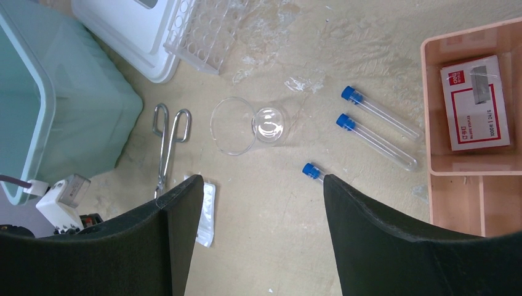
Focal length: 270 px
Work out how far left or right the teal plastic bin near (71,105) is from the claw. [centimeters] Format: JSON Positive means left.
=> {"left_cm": 23.7}
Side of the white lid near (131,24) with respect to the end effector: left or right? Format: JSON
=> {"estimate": "left"}
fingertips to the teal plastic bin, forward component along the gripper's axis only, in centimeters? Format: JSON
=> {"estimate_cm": 16.7}
